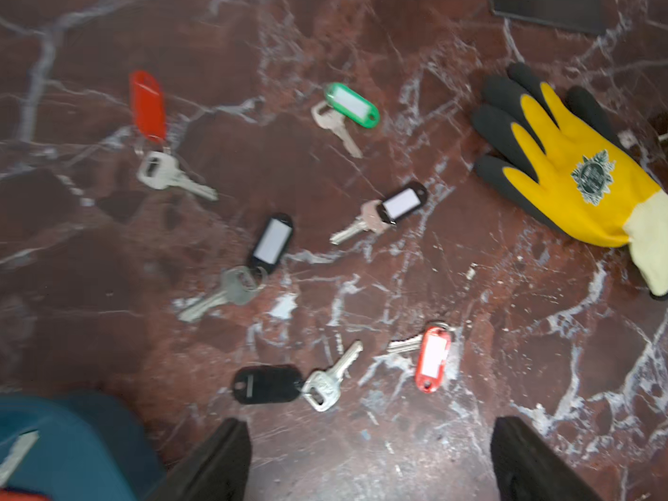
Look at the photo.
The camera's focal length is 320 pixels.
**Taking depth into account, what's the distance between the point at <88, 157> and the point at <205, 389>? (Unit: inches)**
6.8 inches.

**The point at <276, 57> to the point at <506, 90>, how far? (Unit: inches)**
7.7 inches.

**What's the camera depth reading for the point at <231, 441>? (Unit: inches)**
3.5 inches.

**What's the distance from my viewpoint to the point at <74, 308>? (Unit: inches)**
9.0 inches.

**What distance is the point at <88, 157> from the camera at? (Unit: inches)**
9.6 inches.

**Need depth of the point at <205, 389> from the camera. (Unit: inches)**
9.0 inches.

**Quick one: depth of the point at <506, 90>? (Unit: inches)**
10.3 inches.

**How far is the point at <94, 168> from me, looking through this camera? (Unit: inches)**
9.6 inches.

